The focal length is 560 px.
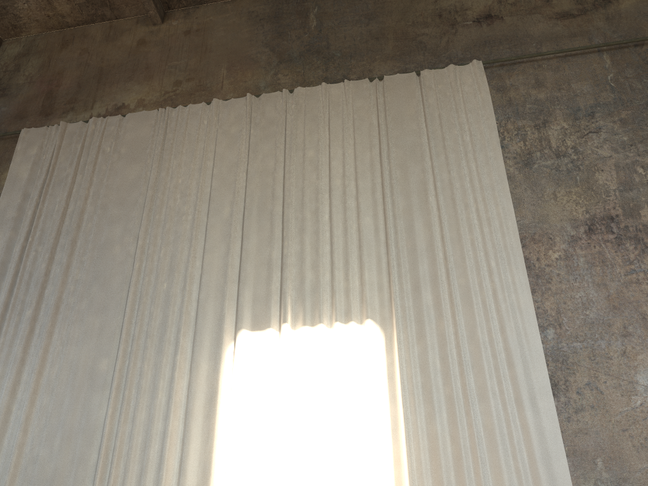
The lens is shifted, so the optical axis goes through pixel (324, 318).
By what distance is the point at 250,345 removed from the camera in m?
6.85

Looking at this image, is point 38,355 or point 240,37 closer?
point 38,355

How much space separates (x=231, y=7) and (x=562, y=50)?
5960 millimetres

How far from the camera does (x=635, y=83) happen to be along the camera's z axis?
792cm

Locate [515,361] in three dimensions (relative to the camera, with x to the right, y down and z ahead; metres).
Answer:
(2.12, 0.48, 6.17)

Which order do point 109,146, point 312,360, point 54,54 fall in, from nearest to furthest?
point 312,360 < point 109,146 < point 54,54

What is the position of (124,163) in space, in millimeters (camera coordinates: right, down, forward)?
(-3115, -2420, 8703)

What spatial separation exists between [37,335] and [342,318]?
4173 mm

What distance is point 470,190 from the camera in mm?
7381

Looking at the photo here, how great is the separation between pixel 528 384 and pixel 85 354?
17.8 ft

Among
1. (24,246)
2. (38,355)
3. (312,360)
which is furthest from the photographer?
(24,246)

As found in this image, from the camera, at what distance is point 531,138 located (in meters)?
7.79

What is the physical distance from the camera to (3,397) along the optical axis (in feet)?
23.1

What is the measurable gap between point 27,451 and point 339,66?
24.0ft

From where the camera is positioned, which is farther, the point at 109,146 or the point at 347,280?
the point at 109,146

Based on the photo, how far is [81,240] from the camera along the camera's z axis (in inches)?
320

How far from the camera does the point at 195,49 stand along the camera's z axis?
1000 cm

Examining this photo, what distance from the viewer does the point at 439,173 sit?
24.9 feet

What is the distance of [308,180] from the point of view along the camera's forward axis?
25.9 feet

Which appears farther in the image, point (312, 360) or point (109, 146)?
point (109, 146)

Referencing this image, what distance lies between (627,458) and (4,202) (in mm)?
9295

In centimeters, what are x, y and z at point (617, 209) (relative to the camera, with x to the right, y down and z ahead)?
(371, -138, 704)

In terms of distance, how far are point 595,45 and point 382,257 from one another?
15.5ft
